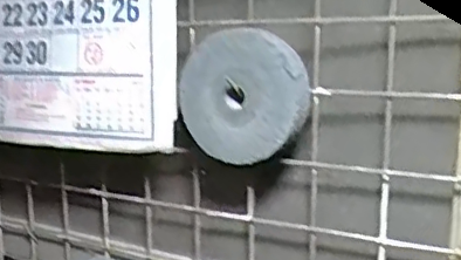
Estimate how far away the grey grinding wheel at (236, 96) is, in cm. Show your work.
Edges: (243, 27), (243, 166)
True size: about 11.1 cm
Apparent size = 166 - 27 = 139 px
Focal length: about 660 px
Depth = focal length * true size / apparent size = 660 * 11.1 / 139 = 52.7 cm
